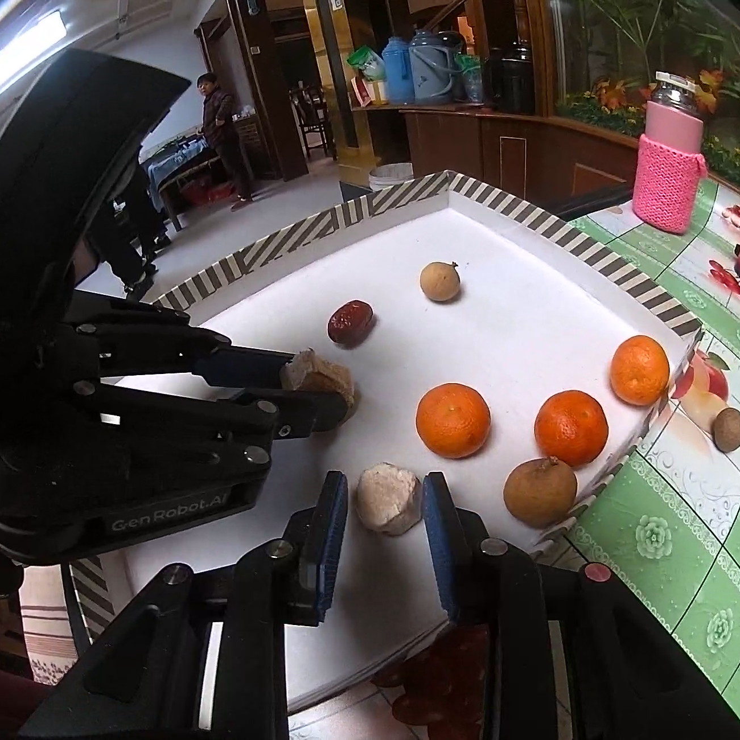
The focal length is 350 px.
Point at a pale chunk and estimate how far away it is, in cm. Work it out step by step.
Position in the image: (389, 498)
Edges: (387, 534), (389, 463)
Span in pixels = sqrt((389 - 387)^2 + (534 - 463)^2) = 71 px
Physical span: about 2.7 cm
Depth = focal length * physical span / span in pixels = 350 * 2.7 / 71 = 13.3 cm
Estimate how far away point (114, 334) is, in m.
0.101
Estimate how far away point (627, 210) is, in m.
0.293
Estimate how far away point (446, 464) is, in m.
0.143
